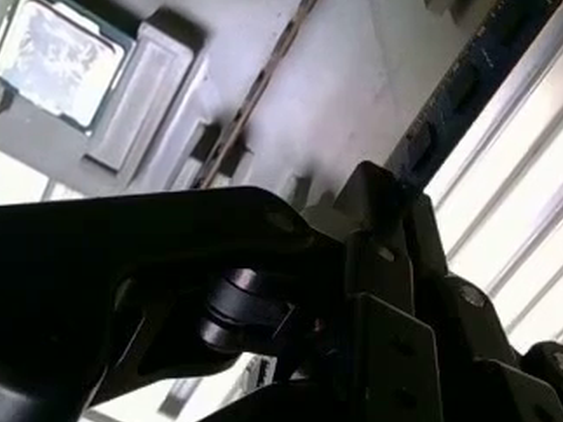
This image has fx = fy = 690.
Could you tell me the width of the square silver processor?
3.4 centimeters
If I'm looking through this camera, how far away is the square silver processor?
20.8 centimeters
